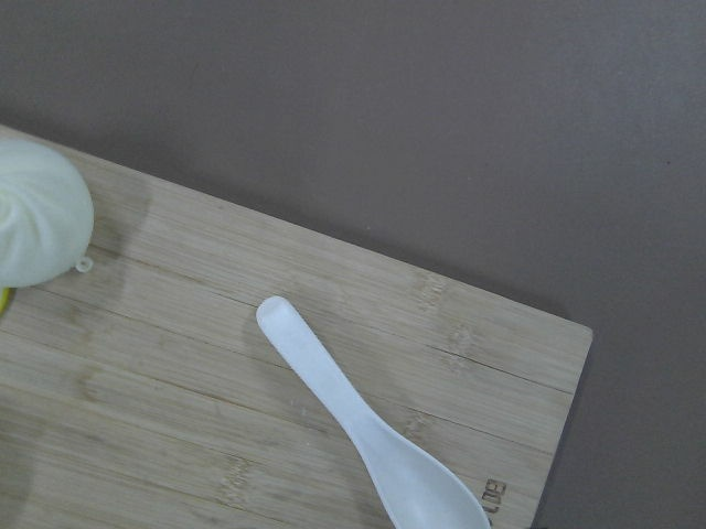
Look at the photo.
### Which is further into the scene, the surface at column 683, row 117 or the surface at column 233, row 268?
My answer is the surface at column 683, row 117.

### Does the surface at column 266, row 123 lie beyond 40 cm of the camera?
no

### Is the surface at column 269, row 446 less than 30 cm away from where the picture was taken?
yes

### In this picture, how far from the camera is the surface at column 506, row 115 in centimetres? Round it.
About 26 cm from the camera.

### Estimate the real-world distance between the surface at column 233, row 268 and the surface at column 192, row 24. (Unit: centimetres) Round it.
~12 cm

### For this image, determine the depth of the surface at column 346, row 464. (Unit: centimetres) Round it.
The camera is 24 cm from the surface at column 346, row 464.

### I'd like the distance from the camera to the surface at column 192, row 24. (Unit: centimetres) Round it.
It's about 25 cm away.

